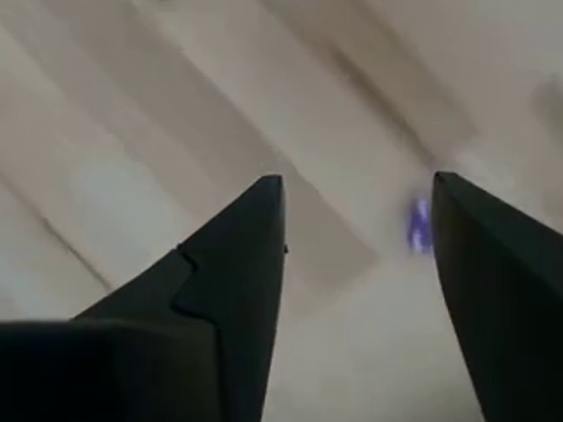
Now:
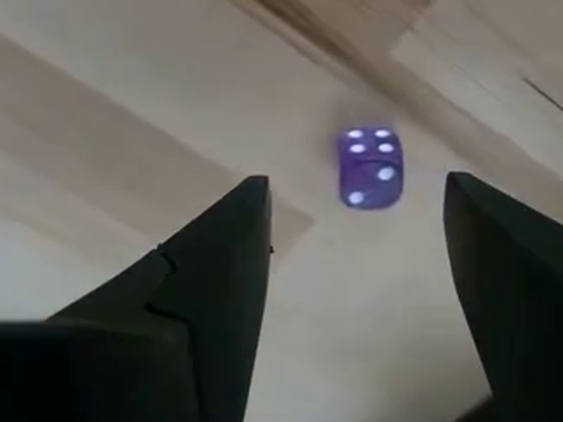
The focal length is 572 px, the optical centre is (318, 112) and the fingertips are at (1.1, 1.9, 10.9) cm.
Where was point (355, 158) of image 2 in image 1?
[422, 216]
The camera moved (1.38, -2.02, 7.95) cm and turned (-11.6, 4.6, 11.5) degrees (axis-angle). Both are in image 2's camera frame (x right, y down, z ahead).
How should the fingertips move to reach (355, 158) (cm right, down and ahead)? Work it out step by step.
Same point in image 1: (422, 216)
Lens distortion: small
Corrected for the turn = (422, 216) rotated by (11.6, -4.6, -11.5) degrees = (381, 82)
Parallax in y = 82 - 158 = -76 px
Pixels from centre = 82 - 112 = -30 px
Depth = (focal length · move down - pixels from centre · move ahead) / parallax = (572 · (-2.02) - (-30) · 7.95) / (-76) = (-1155.44 - (-238.5)) / (-76) = -916.94 / (-76) = 12.1 cm
Right of the camera = (x - centre x) · depth / focal length = (355 - 318) · 12.1 / 572 = 0.8 cm
Down from the camera = (y - centre y) · depth / focal length = (158 - 112) · 12.1 / 572 = 1.0 cm
Offset = (right, down, depth) - fingertips = (0.8, 1.0, 12.1) - (1.1, 1.9, 10.9) = (-0.3, -0.9, 1.2) cm
Between the fingers? maybe
